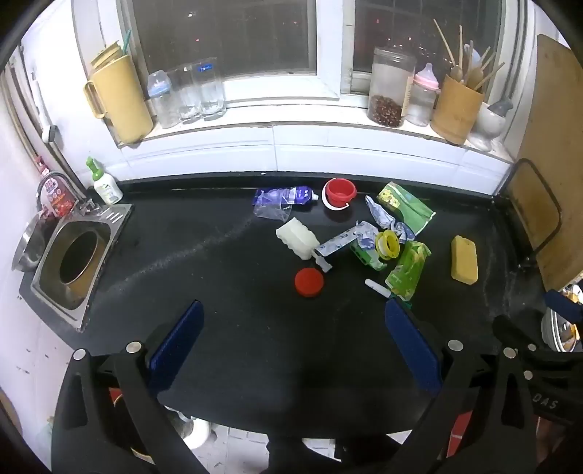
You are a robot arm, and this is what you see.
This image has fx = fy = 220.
How much distance lies between the spot at pixel (x=288, y=290) and the spot at pixel (x=353, y=127), point to point? A rough figure will do. A string stretched from the spot at pixel (x=288, y=290) to the spot at pixel (x=353, y=127) would measure 34 cm.
How far is the spot at pixel (x=227, y=69) from me, looking through this camera? A rough figure will do. The spot at pixel (x=227, y=69) has a depth from the camera of 38 cm.
Is the separation between the spot at pixel (x=319, y=425) and the camera under 16 cm? True or false? False.
How far off is the spot at pixel (x=363, y=265) from whoever took this picture? A rough figure will do. The spot at pixel (x=363, y=265) lies at roughly 41 cm from the camera.
I want to know how far the spot at pixel (x=353, y=127) is from the camera. A rough figure will do. From the viewpoint of this photo, the spot at pixel (x=353, y=127) is 40 cm away.
the depth at the spot at pixel (x=288, y=290)? A rough figure will do. In this image, the depth of the spot at pixel (x=288, y=290) is roughly 39 cm.
Along the viewing direction, how far away is the spot at pixel (x=293, y=106)? A rough figure will do. The distance between the lens and the spot at pixel (x=293, y=106) is 44 cm.
Measure the spot at pixel (x=227, y=69) to the spot at pixel (x=293, y=106), straight line. A rough figure will do. As the crow flies, the spot at pixel (x=227, y=69) to the spot at pixel (x=293, y=106) is 18 cm.
